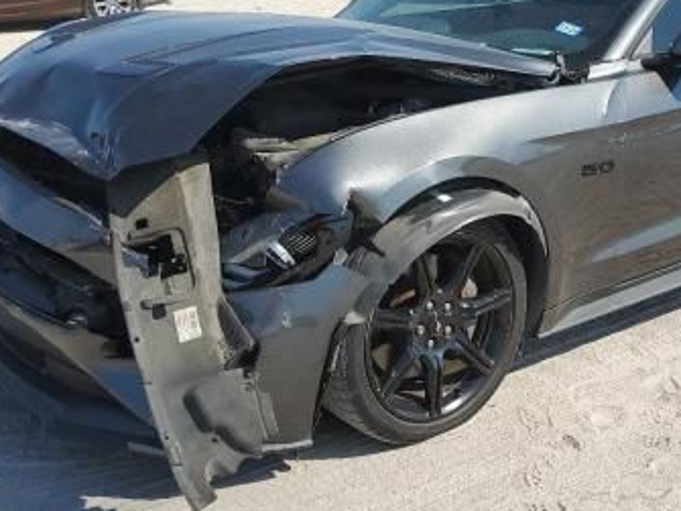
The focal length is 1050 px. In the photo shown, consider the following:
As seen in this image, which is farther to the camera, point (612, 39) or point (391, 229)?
point (612, 39)

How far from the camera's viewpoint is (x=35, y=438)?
355cm

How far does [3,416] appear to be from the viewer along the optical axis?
12.1 feet

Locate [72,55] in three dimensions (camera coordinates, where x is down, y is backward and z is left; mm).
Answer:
(-657, -3510, 878)

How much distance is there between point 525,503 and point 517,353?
24.3 inches

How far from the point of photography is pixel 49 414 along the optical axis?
3.19 m

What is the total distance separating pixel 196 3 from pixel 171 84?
14.9 m

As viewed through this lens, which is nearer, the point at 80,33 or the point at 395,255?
the point at 395,255

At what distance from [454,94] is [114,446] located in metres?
1.56

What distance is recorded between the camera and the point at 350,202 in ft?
9.90

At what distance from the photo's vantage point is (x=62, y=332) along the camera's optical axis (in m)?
3.03

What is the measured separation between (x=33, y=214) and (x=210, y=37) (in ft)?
2.60

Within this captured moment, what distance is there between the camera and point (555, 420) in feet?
11.6

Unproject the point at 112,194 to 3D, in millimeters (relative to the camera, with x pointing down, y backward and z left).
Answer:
(-168, -2905, 610)

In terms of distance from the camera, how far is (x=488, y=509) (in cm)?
307

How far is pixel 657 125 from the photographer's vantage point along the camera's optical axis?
145 inches

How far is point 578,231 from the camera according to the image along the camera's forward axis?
3.55 m

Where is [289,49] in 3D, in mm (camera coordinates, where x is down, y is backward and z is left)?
(-628, -3202, 156)

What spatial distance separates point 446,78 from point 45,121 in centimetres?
125

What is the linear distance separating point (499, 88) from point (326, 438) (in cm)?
128

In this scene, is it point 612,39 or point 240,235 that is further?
point 612,39
